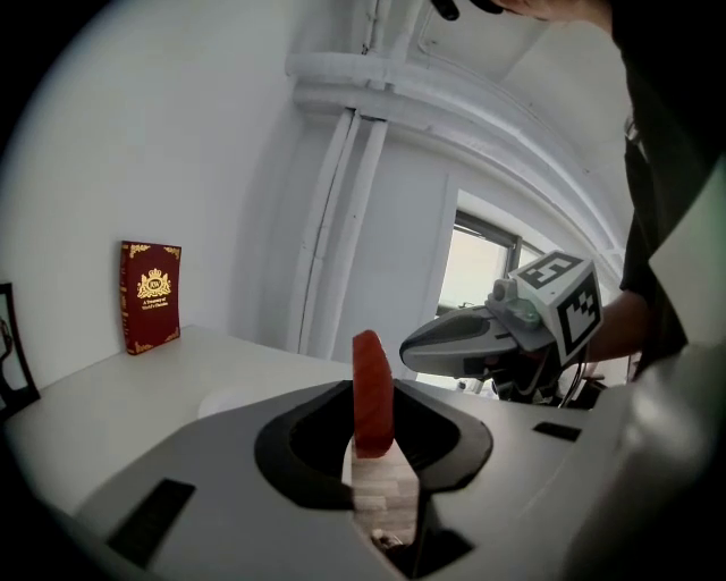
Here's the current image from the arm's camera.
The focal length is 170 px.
<question>i need the depth for the meat seen at 371,387</question>
<answer>The meat seen at 371,387 sits 8.8 cm from the camera.</answer>
<question>i need the depth for pixel 487,177</question>
<answer>Pixel 487,177 sits 96.9 cm from the camera.</answer>
<question>i need the depth for pixel 457,269</question>
<answer>Pixel 457,269 sits 134.3 cm from the camera.</answer>
<question>i need the depth for pixel 374,177</question>
<answer>Pixel 374,177 sits 94.2 cm from the camera.</answer>
<question>i need the depth for pixel 322,285</question>
<answer>Pixel 322,285 sits 85.6 cm from the camera.</answer>
